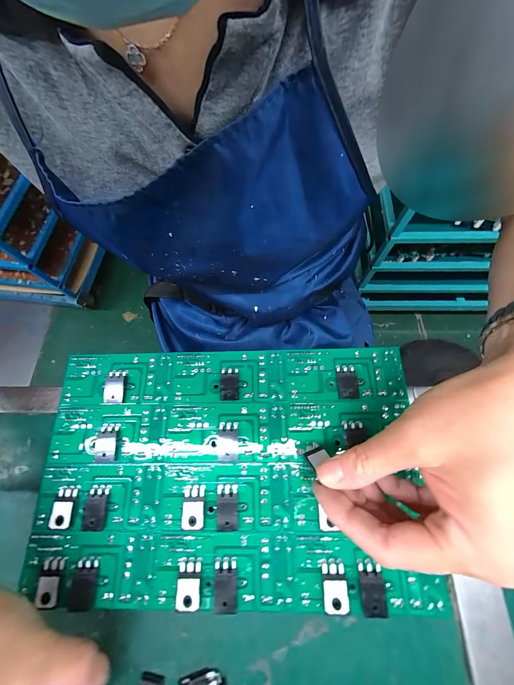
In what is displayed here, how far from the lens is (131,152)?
0.544ft

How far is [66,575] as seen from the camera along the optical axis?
0.561ft

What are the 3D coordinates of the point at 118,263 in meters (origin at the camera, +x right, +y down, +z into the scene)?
(-0.656, -0.375, 1.184)

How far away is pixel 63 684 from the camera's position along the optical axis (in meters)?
0.136

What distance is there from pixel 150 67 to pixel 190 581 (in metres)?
0.309

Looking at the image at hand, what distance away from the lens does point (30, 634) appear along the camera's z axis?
0.132 m

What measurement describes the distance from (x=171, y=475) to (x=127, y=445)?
0.141 ft

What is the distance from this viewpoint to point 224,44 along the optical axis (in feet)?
0.368

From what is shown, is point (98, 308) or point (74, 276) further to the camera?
point (98, 308)

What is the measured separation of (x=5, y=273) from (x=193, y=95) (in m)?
1.231

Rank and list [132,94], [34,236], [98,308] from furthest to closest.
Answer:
[98,308]
[34,236]
[132,94]

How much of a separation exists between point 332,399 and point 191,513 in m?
0.132

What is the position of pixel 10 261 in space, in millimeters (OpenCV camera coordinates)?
(-844, -278, 857)

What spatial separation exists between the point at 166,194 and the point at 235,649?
1.004 ft

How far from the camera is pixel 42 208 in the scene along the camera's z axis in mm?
909

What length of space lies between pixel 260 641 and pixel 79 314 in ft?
4.423

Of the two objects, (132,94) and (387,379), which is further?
(387,379)

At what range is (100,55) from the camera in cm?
11.5

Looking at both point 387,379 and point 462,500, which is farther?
point 387,379

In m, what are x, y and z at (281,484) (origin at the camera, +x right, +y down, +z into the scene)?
(0.018, 0.105, 0.184)

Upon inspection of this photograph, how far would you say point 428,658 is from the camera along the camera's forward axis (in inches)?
6.62

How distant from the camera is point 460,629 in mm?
169

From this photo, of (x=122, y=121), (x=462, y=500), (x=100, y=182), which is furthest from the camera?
(x=100, y=182)
